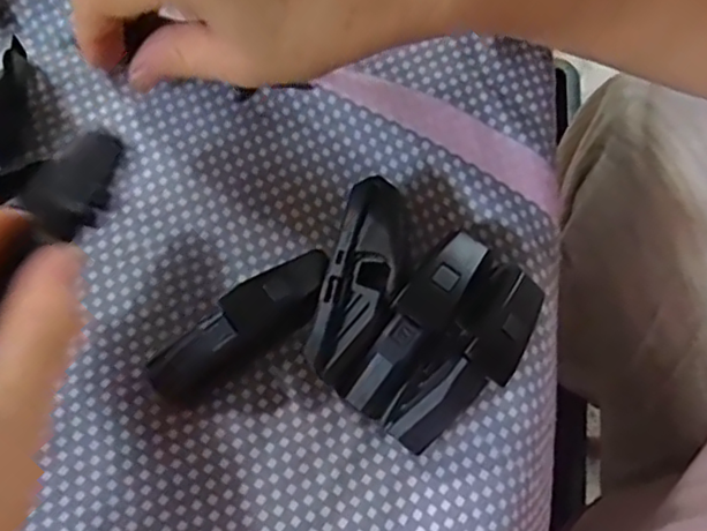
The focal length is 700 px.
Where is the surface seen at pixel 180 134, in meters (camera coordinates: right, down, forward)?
(-0.066, -0.050, 0.268)

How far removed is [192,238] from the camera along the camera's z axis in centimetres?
25.8

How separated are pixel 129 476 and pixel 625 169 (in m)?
0.27

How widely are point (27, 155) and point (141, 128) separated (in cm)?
4.4

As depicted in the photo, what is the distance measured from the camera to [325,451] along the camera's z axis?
237mm

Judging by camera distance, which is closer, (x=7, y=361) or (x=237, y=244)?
(x=7, y=361)

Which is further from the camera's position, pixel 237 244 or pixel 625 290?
pixel 625 290

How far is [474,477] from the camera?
0.772ft

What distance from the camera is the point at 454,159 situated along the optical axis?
0.27m

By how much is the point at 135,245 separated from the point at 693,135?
250mm

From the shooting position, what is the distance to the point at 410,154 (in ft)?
0.87

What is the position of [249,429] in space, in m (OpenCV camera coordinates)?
(-0.035, 0.056, 0.238)

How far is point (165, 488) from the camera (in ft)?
0.76

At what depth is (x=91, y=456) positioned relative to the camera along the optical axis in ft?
0.77

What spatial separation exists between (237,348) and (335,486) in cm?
5.9

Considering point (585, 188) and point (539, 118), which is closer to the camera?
point (539, 118)

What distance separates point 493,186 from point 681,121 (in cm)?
12.1

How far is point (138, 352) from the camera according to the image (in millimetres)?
246

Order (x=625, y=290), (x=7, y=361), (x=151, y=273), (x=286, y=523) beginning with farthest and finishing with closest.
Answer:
(x=625, y=290) → (x=151, y=273) → (x=286, y=523) → (x=7, y=361)

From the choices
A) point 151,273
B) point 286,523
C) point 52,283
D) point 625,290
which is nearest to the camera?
point 52,283

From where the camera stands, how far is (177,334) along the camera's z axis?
9.76 inches

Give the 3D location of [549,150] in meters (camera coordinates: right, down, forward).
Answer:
(0.076, -0.045, 0.272)

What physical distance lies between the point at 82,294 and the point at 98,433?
0.164 feet
